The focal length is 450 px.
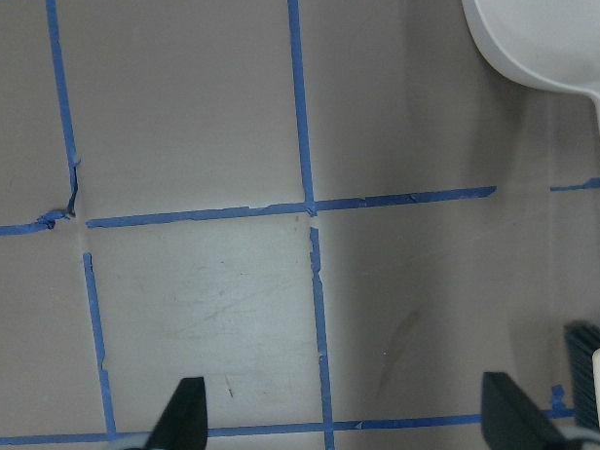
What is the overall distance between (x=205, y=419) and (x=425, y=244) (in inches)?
13.79

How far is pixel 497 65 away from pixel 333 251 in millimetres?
237

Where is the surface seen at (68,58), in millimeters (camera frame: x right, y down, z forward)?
(-232, -167, 454)

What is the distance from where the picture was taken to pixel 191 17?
0.440m

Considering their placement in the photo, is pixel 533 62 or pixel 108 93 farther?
pixel 108 93

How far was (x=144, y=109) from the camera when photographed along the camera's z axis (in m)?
0.456

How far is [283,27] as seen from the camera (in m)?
0.436

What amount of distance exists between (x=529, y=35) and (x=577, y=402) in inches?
14.68

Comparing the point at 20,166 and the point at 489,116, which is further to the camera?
the point at 20,166

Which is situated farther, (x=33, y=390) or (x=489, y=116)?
(x=33, y=390)

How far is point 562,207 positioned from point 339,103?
244 millimetres

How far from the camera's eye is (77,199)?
18.61 inches

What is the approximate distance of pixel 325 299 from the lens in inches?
18.51

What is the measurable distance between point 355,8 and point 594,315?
0.390m

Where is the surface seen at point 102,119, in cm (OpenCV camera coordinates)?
(-20.0, -10.7, 46.0)

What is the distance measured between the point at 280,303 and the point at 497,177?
254mm

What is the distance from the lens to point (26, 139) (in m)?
0.468

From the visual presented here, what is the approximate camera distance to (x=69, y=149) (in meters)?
0.466

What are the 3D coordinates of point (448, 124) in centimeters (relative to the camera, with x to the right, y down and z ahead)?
(14.5, -9.9, 43.8)

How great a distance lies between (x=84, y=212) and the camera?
0.474 meters

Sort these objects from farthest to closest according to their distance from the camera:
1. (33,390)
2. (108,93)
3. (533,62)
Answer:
(33,390), (108,93), (533,62)

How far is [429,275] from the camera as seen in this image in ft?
1.507

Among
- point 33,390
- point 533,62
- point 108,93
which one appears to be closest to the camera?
point 533,62
